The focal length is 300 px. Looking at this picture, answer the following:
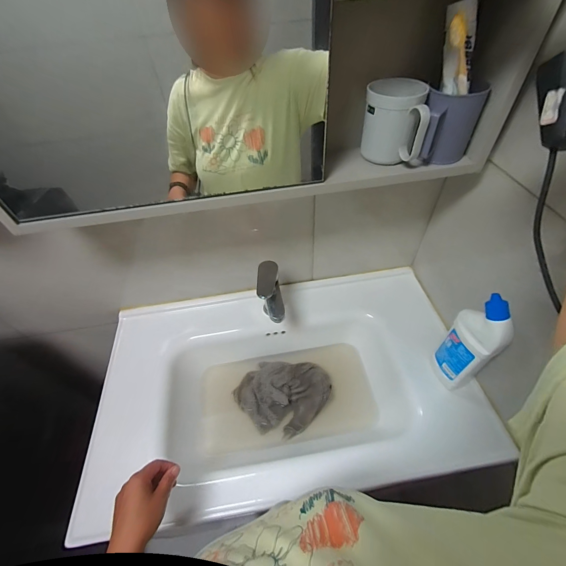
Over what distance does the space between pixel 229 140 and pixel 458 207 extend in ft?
1.95

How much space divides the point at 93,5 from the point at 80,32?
0.11m

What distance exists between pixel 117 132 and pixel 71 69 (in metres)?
0.28

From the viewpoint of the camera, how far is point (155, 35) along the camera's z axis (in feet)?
4.08

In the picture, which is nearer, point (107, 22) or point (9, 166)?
point (107, 22)

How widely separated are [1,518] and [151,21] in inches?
64.32

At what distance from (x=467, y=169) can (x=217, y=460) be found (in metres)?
0.70

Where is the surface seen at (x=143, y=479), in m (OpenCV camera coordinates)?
(-0.184, 0.260, 0.393)

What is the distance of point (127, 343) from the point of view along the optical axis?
26.72 inches

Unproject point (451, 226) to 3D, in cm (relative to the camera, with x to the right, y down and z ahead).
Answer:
(37.9, -12.7, 66.9)

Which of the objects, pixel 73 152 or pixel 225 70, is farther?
pixel 73 152

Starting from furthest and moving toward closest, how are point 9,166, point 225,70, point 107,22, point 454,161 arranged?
point 9,166 → point 107,22 → point 225,70 → point 454,161

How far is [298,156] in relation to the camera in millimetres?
873

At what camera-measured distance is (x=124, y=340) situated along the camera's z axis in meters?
0.69

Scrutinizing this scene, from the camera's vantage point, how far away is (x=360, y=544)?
223 mm

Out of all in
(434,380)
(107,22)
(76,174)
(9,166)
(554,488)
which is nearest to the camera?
(554,488)

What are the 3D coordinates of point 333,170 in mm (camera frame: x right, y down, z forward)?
(82, -184, 487)

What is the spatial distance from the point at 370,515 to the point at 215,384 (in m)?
0.53

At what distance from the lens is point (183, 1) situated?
1.973 ft

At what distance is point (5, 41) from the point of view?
3.511ft

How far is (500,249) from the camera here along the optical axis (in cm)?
56.2

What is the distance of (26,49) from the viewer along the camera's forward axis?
3.690 ft
